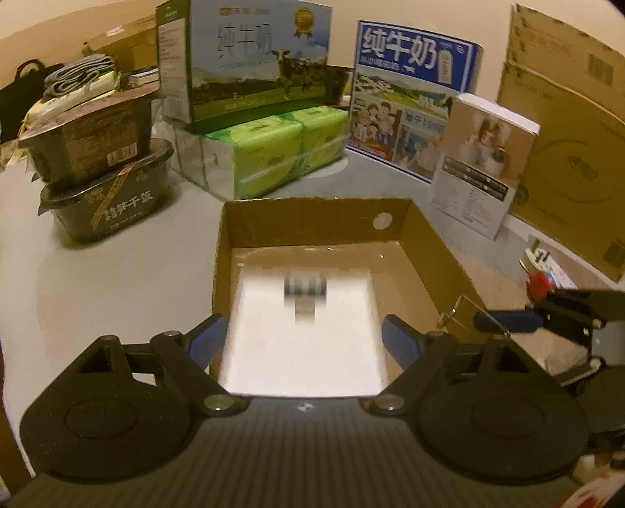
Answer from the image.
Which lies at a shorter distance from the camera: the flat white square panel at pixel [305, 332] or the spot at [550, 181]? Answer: The flat white square panel at pixel [305, 332] is in front.
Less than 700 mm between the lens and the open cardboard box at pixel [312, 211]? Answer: yes
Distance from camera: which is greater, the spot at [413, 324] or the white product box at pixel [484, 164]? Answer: The white product box at pixel [484, 164] is the farther one.
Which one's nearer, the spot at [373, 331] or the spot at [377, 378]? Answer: The spot at [377, 378] is closest.
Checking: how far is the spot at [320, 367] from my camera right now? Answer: Looks like 221 mm.
